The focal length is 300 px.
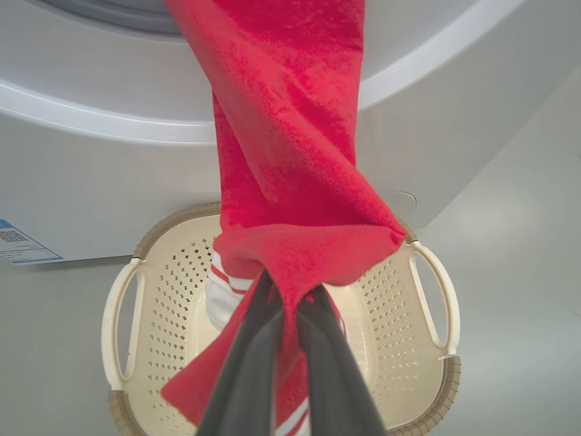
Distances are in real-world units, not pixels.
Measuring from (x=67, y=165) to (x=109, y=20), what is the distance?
0.116m

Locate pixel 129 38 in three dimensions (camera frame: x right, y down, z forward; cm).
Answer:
(-9.5, -10.7, 17.5)

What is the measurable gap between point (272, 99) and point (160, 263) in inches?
8.39

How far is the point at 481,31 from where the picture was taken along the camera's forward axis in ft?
0.619

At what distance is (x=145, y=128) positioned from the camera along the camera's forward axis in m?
0.218

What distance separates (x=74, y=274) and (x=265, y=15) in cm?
39.8

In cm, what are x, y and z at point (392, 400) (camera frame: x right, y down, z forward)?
(9.7, 17.4, 26.8)

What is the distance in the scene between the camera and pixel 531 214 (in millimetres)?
519

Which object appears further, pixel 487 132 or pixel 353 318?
pixel 353 318

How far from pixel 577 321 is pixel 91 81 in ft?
2.125

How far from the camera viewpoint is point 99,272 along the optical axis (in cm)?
38.3

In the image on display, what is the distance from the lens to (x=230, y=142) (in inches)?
6.84

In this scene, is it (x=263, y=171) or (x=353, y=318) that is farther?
(x=353, y=318)

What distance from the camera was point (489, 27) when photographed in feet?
0.613

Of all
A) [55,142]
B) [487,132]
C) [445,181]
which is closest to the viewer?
[55,142]

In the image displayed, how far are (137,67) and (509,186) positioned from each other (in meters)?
0.623

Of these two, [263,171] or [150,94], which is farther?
[150,94]

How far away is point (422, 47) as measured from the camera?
0.204 metres

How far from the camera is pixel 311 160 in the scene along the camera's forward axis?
133 mm

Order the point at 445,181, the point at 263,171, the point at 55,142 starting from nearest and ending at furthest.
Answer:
the point at 263,171, the point at 55,142, the point at 445,181

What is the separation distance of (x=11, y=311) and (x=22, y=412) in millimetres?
123

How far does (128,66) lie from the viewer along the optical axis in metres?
0.188

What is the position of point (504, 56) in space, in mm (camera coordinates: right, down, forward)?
(150, -114, 207)
